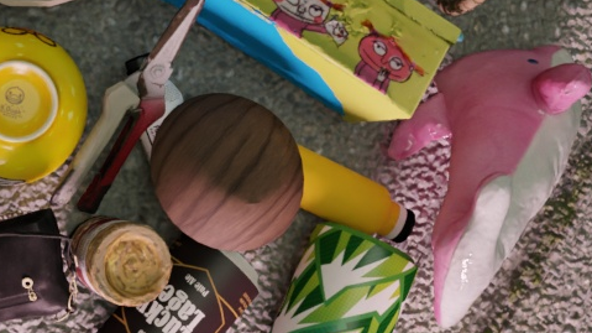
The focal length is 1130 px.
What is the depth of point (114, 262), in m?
0.774
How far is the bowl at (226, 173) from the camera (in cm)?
81.0
